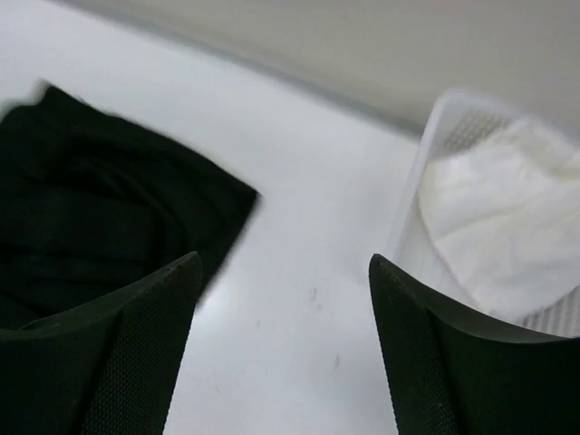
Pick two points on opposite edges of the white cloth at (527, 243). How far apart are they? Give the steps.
Actual size ≈ 23.9 cm
Endpoints: (481, 142), (554, 302)
Size in the image = √((554 − 481)² + (302 − 142)²) = 176 px
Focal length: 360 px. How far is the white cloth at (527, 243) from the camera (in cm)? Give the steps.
Distance from the camera = focal length × actual size / size in the image = 360 × 23.9 / 176 = 48.9 cm
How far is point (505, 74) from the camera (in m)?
0.432
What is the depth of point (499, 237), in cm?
49.3
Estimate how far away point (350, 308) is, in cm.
50.0
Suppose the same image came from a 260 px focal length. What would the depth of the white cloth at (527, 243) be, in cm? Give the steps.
Distance from the camera = focal length × actual size / size in the image = 260 × 23.9 / 176 = 35.3 cm
